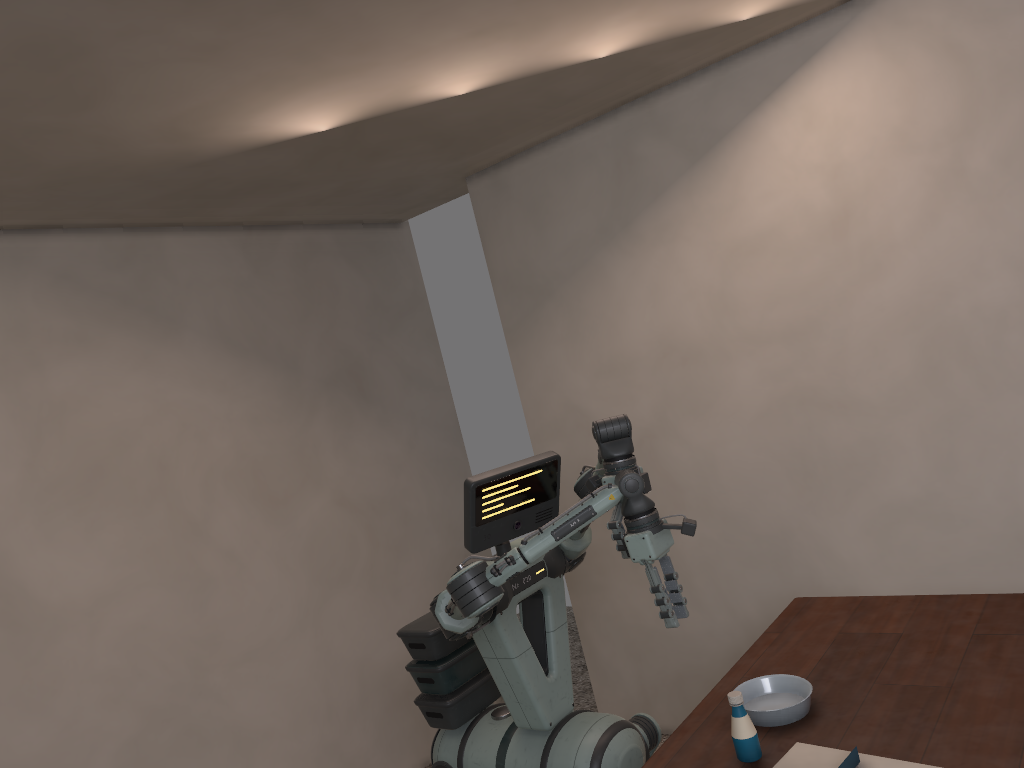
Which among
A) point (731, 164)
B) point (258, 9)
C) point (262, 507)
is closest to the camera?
point (258, 9)

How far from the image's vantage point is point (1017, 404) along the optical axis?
2.238 m

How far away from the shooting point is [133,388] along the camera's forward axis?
2691 mm

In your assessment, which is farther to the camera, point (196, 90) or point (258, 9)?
point (196, 90)

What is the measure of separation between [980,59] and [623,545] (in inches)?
65.46

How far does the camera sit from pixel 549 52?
2144 millimetres

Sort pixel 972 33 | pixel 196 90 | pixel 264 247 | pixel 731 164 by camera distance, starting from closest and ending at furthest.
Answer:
pixel 196 90 < pixel 972 33 < pixel 731 164 < pixel 264 247

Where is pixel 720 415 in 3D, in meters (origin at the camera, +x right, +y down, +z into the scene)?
(0.698, 0.105, 2.764)

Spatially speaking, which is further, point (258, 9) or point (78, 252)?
point (78, 252)

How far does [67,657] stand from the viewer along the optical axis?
2398 mm

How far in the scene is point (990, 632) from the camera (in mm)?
1614

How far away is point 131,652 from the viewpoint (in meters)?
2.538

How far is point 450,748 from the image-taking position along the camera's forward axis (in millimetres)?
2068

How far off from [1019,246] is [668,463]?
1.255 m

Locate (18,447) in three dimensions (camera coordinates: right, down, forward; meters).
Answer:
(-1.434, 0.185, 2.398)

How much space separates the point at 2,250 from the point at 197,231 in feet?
2.168

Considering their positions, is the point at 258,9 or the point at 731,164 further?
the point at 731,164

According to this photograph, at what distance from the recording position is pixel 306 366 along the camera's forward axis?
3.239 m

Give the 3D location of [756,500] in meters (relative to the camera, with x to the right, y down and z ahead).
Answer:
(0.811, 0.386, 2.737)

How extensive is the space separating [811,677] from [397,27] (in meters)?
1.588

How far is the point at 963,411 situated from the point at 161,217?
255.9 centimetres

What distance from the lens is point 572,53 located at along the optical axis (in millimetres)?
2192

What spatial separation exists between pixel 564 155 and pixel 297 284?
1.167 metres
